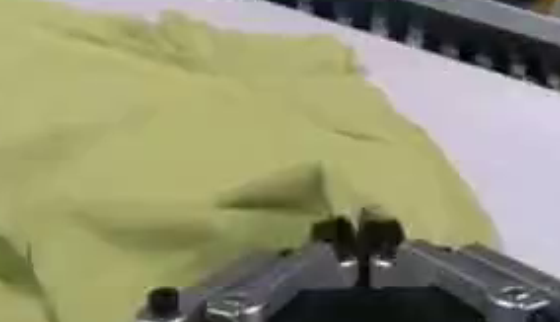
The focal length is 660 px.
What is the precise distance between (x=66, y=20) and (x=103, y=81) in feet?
0.285

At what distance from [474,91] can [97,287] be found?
36.6cm

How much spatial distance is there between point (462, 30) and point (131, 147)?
1060 mm

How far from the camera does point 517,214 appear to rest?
377 millimetres

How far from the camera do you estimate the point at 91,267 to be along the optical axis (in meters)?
0.258

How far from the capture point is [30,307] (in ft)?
0.809

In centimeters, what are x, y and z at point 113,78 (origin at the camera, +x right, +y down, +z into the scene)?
(-9.5, -4.8, 38.2)

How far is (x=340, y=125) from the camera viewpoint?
1.307 ft

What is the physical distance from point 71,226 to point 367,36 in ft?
1.196

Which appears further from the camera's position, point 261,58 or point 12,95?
point 261,58

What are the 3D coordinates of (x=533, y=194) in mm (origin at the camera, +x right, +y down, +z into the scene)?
(160, 21, 402)

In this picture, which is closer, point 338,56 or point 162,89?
point 162,89

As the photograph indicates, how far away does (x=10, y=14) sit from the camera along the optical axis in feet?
1.405

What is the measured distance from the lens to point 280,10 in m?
0.569

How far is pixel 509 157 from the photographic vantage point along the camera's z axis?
0.439 meters

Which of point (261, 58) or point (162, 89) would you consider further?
point (261, 58)

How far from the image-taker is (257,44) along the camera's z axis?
475mm

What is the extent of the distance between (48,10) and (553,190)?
1.168 feet

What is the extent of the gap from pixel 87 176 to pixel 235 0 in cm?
30.3

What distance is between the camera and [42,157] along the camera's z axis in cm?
31.5

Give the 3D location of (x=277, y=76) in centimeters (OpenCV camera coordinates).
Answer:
(-0.1, -5.8, 44.4)
